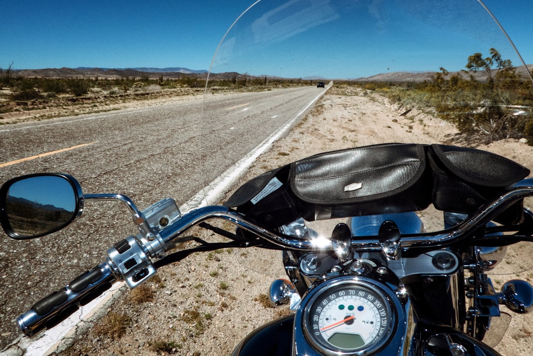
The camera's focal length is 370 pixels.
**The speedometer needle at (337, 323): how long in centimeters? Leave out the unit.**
4.2

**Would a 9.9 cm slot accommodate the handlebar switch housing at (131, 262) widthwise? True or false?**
True

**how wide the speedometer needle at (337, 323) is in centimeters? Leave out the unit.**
0.4

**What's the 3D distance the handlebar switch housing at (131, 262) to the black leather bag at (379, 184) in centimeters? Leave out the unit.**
36.1

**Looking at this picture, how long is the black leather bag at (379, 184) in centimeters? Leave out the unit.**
45.6

